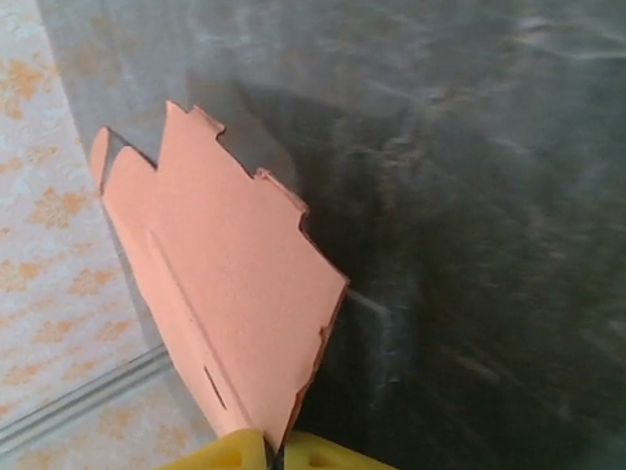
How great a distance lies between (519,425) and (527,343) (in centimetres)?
1.9

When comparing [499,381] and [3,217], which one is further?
[3,217]

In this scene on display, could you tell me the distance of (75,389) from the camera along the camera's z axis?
77.7 centimetres

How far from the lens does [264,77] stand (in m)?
0.117

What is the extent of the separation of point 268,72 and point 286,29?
14 millimetres

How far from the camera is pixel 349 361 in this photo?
0.472 ft

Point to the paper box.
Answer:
[225, 294]

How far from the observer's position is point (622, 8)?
0.052 m

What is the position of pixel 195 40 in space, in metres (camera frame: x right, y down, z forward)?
(-0.031, -0.050, 0.140)

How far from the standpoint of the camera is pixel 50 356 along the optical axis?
2.168 feet

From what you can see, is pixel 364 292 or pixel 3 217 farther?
pixel 3 217

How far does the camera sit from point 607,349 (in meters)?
0.070

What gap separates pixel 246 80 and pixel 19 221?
40.9 centimetres

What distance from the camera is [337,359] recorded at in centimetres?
15.1

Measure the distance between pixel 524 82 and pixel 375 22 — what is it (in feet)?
0.086

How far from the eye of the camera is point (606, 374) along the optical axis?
0.072 metres

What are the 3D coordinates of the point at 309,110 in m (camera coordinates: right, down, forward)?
(-0.001, -0.024, 0.107)

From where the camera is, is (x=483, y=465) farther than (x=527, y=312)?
Yes
